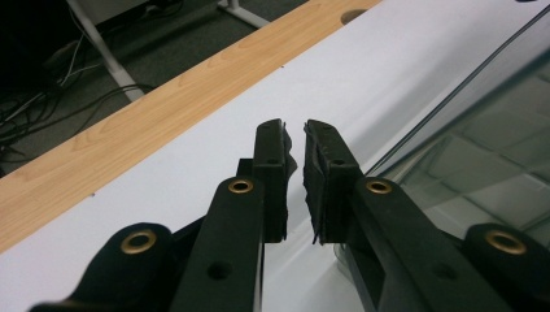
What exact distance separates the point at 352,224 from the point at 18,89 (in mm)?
1697

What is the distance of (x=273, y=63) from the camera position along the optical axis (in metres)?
0.323

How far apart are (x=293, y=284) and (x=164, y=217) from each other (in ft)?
0.327

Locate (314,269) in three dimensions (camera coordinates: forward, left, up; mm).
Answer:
(168, -24, -68)

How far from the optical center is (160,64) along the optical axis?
4.822 feet

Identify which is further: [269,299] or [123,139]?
[123,139]

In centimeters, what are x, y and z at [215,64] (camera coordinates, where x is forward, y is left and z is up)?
(33.0, 6.9, 10.7)

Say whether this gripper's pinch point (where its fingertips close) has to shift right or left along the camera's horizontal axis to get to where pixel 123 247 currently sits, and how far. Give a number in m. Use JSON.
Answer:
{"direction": "left", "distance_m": 0.037}

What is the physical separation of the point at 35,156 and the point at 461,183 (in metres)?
1.503

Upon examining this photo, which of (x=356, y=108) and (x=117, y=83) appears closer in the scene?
(x=356, y=108)

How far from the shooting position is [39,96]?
52.43 inches

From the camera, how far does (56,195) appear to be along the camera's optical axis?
0.789ft

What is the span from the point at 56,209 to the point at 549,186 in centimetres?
33.4

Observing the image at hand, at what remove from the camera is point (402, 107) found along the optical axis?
0.238 meters

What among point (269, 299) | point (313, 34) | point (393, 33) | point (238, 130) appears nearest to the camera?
point (269, 299)

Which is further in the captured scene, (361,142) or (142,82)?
(142,82)

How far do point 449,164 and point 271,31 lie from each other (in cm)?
27.0

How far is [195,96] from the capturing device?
0.299 metres

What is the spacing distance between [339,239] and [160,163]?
6.99 inches

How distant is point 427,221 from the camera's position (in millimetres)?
64

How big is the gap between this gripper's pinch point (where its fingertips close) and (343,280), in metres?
0.101

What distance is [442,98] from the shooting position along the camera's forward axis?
0.240 meters

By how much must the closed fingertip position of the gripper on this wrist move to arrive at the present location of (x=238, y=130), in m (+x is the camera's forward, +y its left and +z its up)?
(0.131, 0.036, 0.017)

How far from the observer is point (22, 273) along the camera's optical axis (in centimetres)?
18.2

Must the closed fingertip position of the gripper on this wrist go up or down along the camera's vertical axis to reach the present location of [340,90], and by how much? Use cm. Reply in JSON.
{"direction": "up", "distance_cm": 5.5}

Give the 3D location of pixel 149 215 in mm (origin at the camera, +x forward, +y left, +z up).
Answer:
(199, 89, -42)

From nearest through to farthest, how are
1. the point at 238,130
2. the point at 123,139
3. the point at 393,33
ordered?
1. the point at 238,130
2. the point at 123,139
3. the point at 393,33
